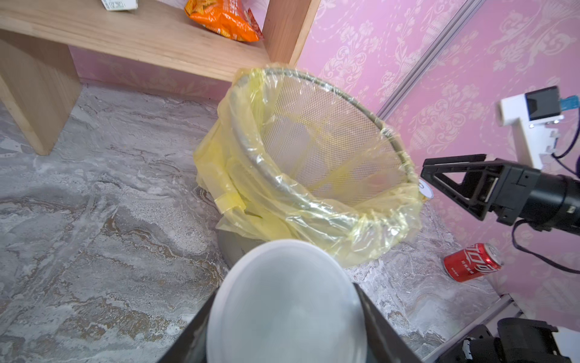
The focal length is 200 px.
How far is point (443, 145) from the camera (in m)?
0.757
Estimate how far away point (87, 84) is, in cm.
48.3
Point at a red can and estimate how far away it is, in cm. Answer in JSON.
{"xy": [476, 261], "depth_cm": 50.3}
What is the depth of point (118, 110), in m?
0.472
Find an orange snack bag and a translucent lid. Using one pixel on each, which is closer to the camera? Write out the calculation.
Orange snack bag: pixel (222, 15), depth: about 37.2 cm
Translucent lid: pixel (287, 313), depth: about 7.7 cm
Compare the depths: 7.7 < 37.2
Answer: translucent lid
